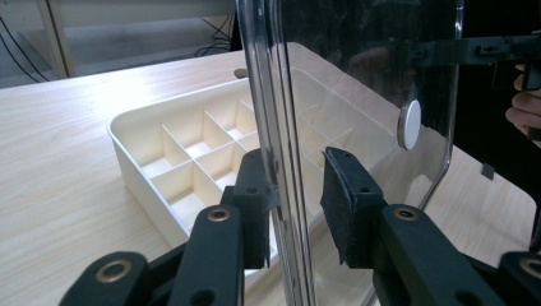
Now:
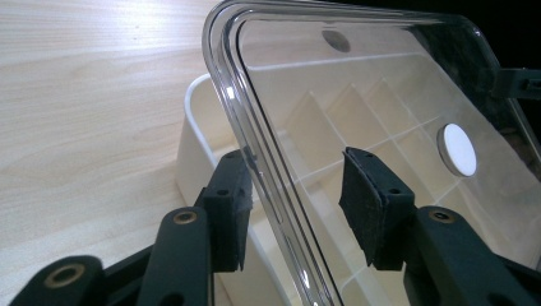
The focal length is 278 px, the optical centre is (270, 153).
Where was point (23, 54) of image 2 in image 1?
[21, 134]
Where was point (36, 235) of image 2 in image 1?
[41, 224]
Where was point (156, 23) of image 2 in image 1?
[105, 97]
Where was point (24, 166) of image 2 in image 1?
[29, 192]
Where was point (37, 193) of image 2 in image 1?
[39, 204]
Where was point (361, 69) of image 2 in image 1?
[241, 88]
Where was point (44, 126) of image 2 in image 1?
[38, 169]
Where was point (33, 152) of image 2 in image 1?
[34, 184]
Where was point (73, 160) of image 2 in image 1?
[58, 183]
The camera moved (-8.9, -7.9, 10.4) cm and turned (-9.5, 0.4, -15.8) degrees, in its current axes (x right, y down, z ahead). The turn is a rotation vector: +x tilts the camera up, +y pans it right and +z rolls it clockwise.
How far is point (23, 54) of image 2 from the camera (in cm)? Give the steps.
Same point in image 1: (21, 134)
Lens distortion: small
Without the rotation = (21, 134) rotated by (9.5, -0.4, 15.8) degrees = (28, 15)
Shift in y = 15 - 54 = -39 px
Pixels from centre = 15 - 153 = -138 px
Depth = (focal length * move down - pixels from centre * move ahead) / shift = (278 * (-7.9) - (-138) * 10.4) / (-39) = (-2196.2 - (-1435.2)) / (-39) = -761 / (-39) = 19.5 cm
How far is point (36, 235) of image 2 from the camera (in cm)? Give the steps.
Same point in image 1: (41, 224)
Lens distortion: small
Without the rotation = (41, 224) rotated by (9.5, -0.4, 15.8) degrees = (36, 113)
Shift in y = 113 - 235 = -122 px
Pixels from centre = 113 - 153 = -40 px
Depth = (focal length * move down - pixels from centre * move ahead) / shift = (278 * (-7.9) - (-40) * 10.4) / (-122) = (-2196.2 - (-416)) / (-122) = -1780.2 / (-122) = 14.6 cm
